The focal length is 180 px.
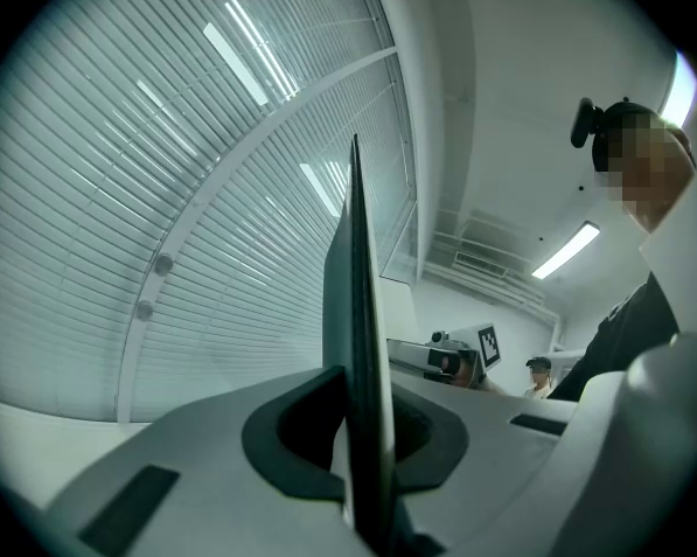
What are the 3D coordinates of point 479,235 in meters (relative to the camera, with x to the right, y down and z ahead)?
(2.410, -0.812, 2.776)

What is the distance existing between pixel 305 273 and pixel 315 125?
20.85 inches

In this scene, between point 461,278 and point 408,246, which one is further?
point 461,278

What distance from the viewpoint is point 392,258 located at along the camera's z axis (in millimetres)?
1564

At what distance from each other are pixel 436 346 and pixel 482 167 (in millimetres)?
2745

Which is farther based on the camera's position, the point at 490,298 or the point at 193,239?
the point at 490,298

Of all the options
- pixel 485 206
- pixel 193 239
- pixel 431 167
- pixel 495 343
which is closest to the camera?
pixel 495 343

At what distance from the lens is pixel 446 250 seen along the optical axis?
11.213 ft

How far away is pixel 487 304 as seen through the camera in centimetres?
321.9

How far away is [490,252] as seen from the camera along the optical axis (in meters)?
2.81

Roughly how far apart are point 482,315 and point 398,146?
368.2cm

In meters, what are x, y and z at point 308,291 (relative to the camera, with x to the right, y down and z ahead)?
(-0.171, 0.055, 0.746)

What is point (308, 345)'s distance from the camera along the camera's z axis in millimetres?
891

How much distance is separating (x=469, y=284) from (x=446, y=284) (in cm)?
52.9

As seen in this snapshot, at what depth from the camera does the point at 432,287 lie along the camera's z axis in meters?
3.57

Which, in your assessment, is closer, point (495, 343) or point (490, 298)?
point (495, 343)

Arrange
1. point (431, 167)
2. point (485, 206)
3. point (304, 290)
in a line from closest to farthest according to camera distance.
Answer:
point (304, 290)
point (431, 167)
point (485, 206)

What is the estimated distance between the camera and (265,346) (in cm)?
61.7

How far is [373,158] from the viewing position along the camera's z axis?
0.79 metres

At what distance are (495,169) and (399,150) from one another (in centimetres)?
180.2

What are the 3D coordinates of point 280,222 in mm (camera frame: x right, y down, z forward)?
(-206, -172, 507)

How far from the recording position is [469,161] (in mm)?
1814

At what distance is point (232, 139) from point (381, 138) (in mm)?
779
